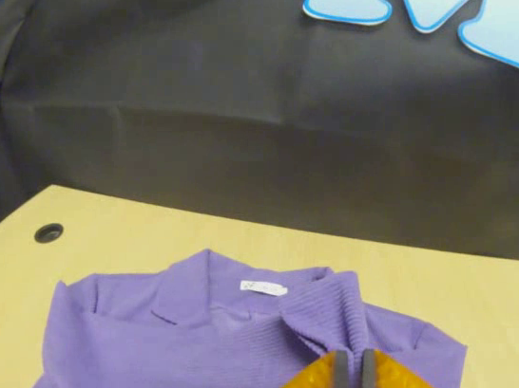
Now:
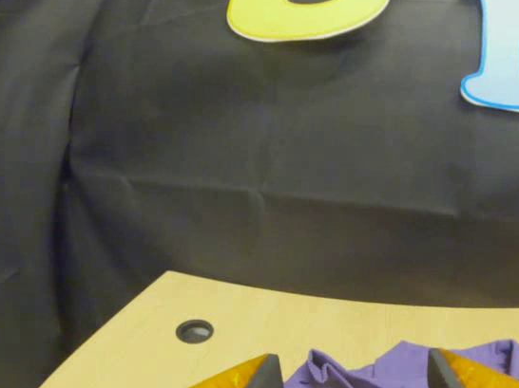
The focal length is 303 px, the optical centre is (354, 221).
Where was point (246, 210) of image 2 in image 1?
[111, 127]
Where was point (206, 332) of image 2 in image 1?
[57, 234]
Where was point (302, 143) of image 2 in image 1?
[156, 64]
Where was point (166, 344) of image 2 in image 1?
[25, 245]
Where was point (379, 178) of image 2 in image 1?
[213, 91]
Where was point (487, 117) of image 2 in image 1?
[329, 30]
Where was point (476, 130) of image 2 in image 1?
[313, 42]
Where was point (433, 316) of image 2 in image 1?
[260, 233]
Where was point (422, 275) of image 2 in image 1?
[252, 190]
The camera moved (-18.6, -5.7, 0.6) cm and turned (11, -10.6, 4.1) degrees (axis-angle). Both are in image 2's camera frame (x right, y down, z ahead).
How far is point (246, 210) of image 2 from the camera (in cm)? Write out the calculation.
Match in image 1: (111, 127)
Lens distortion: too large to triangulate
Depth by eye: about 49.5 cm
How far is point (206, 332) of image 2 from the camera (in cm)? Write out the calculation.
Match in image 1: (57, 234)
Lens distortion: too large to triangulate
Depth by eye: about 36.3 cm
